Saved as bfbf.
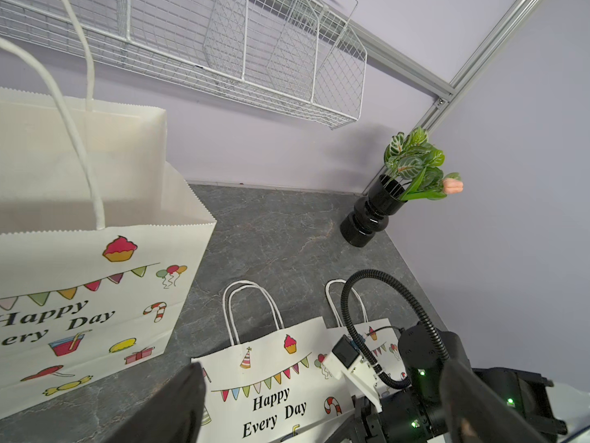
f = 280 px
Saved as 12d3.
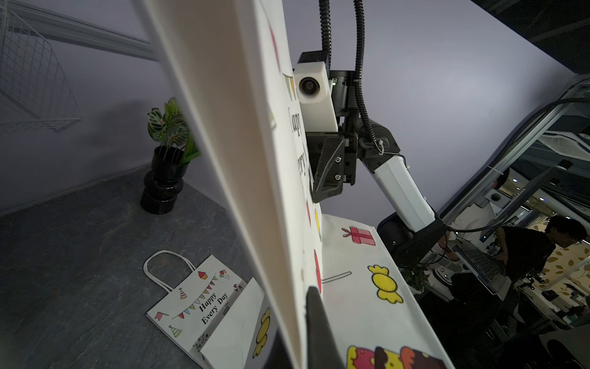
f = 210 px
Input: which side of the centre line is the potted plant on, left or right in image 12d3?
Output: left
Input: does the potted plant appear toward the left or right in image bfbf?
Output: right
